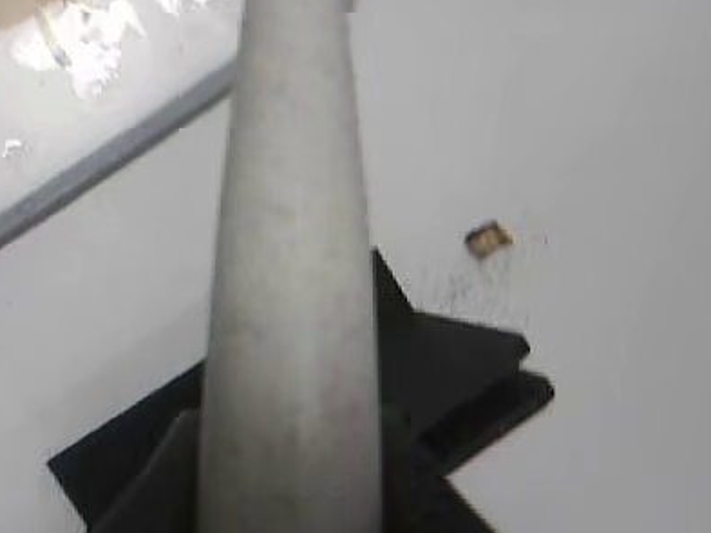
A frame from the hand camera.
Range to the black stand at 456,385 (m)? 0.263 m.
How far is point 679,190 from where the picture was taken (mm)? 388 mm.
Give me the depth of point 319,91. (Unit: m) 0.103 m.
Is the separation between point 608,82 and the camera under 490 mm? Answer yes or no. Yes.
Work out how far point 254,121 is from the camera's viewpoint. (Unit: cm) 10.1 cm.
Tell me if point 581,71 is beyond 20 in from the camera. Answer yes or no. No.
